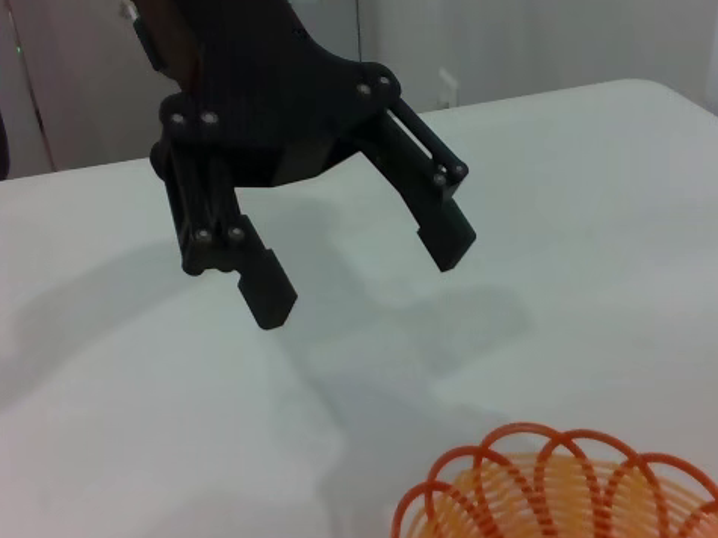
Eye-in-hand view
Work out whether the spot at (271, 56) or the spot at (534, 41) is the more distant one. The spot at (534, 41).
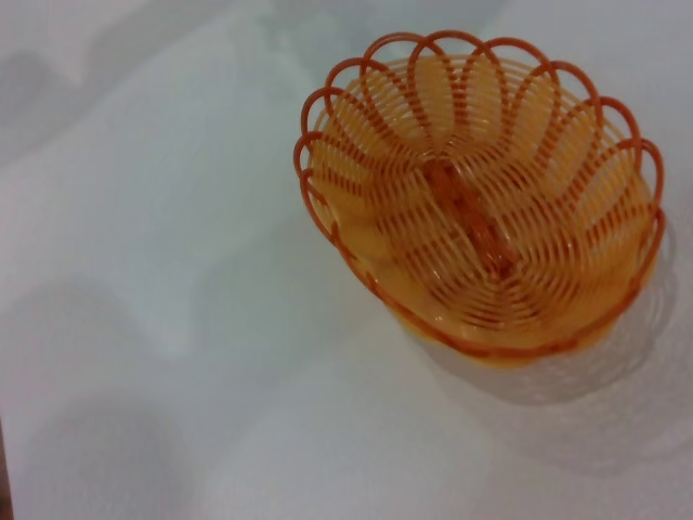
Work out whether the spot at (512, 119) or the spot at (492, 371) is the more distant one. The spot at (512, 119).
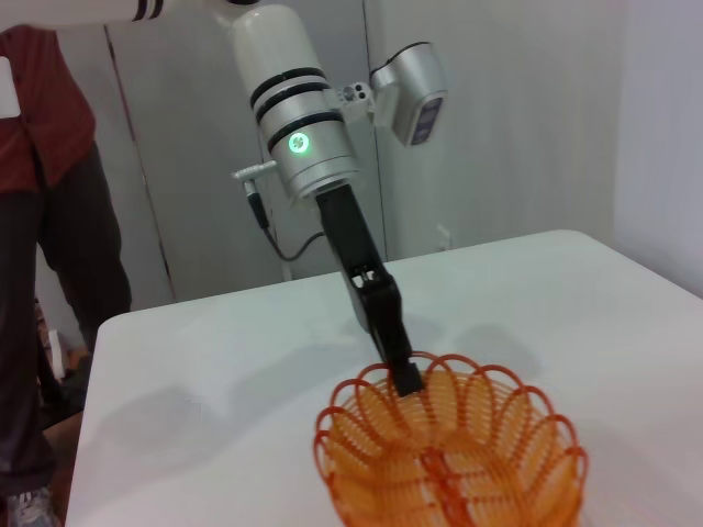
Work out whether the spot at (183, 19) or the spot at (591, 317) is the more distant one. The spot at (183, 19).
